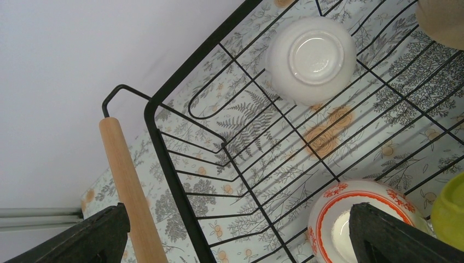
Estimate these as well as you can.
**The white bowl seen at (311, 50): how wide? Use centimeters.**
around 9.7 centimeters

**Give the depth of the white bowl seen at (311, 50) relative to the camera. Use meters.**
around 0.263 meters

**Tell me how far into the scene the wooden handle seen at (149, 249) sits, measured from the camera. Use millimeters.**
around 165 millimeters

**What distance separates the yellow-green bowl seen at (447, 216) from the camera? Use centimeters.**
around 17.5 centimeters

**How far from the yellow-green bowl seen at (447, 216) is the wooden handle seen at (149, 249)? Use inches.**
around 8.7 inches

